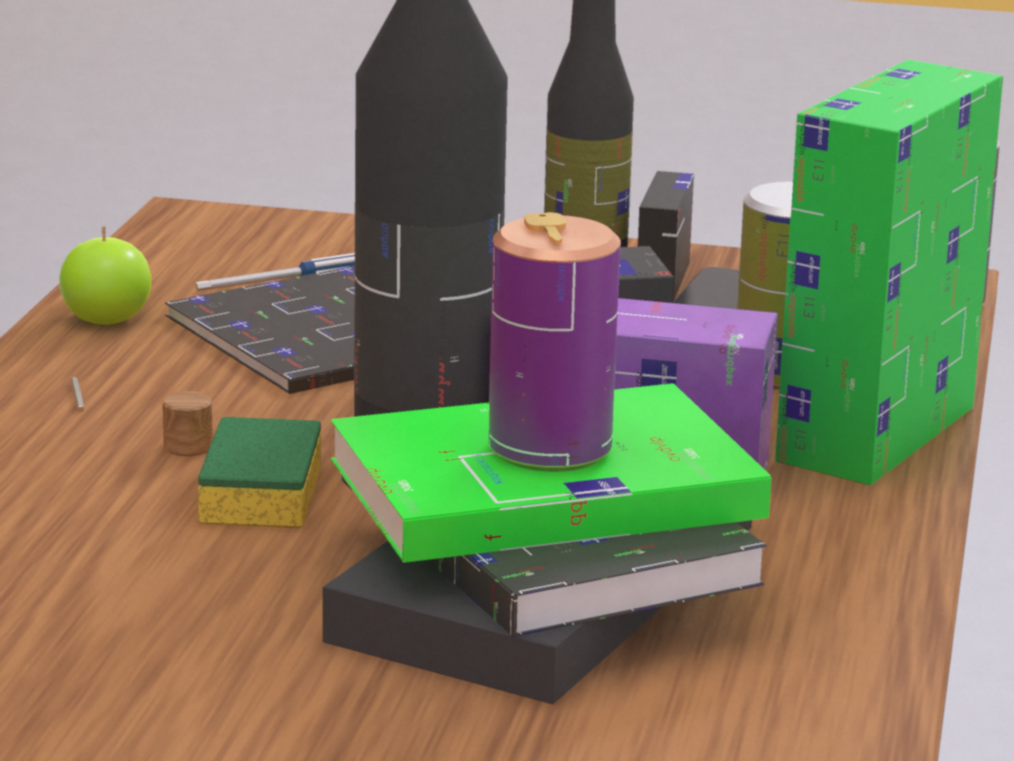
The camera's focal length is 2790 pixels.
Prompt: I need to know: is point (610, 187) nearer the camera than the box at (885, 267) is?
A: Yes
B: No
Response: B

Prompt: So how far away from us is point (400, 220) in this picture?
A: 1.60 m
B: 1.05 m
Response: A

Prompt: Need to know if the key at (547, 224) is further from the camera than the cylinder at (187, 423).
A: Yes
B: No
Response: B

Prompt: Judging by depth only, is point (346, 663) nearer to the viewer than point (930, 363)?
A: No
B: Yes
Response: B

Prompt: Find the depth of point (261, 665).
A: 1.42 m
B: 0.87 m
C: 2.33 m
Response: A

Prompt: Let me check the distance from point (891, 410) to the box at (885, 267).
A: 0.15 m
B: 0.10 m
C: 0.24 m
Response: B

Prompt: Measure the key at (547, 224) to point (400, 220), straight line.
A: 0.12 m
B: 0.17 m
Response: B

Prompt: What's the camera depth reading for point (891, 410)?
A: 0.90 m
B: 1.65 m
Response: B

